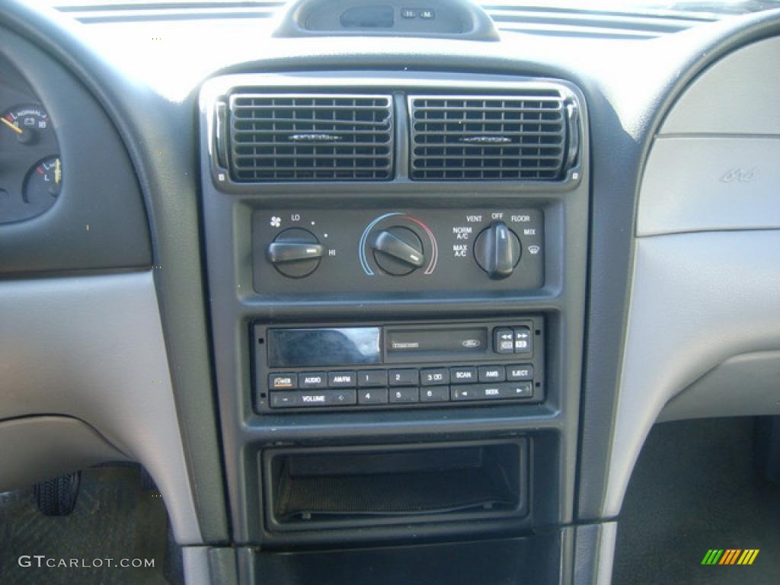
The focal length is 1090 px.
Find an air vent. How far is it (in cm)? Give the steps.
Pixel: (310, 137)
Endpoints: (230, 137), (391, 137)
Apparent size = 391 − 230 = 161 px
Real size ≈ 10.8 cm
Depth = focal length × real size ÷ apparent size = 1090 × 10.8 ÷ 161 = 73.1 cm
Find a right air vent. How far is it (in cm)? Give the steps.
Pixel: (491, 135)
Endpoints: (412, 139), (576, 134)
Apparent size = √((576 − 412)² + (139 − 134)²) = 164 px
Real size ≈ 11.3 cm
Depth = focal length × real size ÷ apparent size = 1090 × 11.3 ÷ 164 = 75.1 cm
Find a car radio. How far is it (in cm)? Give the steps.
Pixel: (397, 364)
Endpoints: (254, 369), (542, 359)
Apparent size = √((542 − 254)² + (369 − 359)²) = 288 px
Real size ≈ 20.3 cm
Depth = focal length × real size ÷ apparent size = 1090 × 20.3 ÷ 288 = 76.8 cm
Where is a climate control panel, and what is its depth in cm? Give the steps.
Pixel: (397, 250)
Endpoints: (254, 250), (542, 248)
Apparent size = √((542 − 254)² + (250 − 248)²) = 288 px
Real size ≈ 20.2 cm
Depth = focal length × real size ÷ apparent size = 1090 × 20.2 ÷ 288 = 76.5 cm
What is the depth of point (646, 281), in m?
0.795
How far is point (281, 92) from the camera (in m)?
0.738
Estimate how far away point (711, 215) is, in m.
0.826
